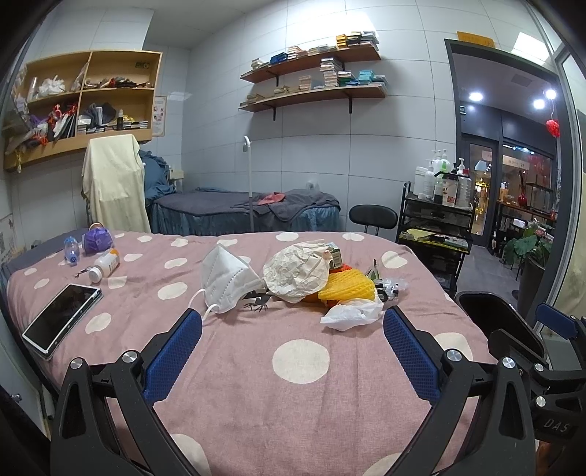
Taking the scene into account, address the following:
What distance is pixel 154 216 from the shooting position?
1804 millimetres

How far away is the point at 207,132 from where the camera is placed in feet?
7.451

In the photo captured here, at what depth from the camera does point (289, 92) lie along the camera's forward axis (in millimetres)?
1429

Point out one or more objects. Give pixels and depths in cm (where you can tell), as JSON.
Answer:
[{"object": "small clear bottle", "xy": [71, 249]}, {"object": "white pill bottle", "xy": [104, 266], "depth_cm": 45.8}, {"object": "white plastic bag", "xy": [352, 313], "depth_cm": 29.1}, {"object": "small dark toy lizard", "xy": [256, 302], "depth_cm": 36.0}, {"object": "tablet", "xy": [62, 320]}, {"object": "pink polka-dot bedspread", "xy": [293, 403], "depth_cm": 18.8}]

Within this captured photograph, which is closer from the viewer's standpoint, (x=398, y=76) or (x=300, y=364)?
(x=300, y=364)

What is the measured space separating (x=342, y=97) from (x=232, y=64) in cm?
144.8

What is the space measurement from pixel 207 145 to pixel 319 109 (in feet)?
4.801

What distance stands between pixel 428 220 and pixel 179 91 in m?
3.357

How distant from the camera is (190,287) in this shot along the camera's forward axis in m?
0.443

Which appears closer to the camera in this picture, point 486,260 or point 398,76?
point 398,76

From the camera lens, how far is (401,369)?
8.15 inches

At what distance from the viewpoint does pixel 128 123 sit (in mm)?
1299

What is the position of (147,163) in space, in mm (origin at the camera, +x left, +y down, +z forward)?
(1685, -943, 2067)

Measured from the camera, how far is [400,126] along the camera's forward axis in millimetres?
1199

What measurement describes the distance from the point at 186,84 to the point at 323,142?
96.42 inches

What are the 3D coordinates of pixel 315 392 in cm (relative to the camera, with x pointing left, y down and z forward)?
(-2.3, 15.3, 19.8)

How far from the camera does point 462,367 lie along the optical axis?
55 millimetres

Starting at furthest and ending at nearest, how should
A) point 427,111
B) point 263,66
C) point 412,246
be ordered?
point 263,66, point 427,111, point 412,246
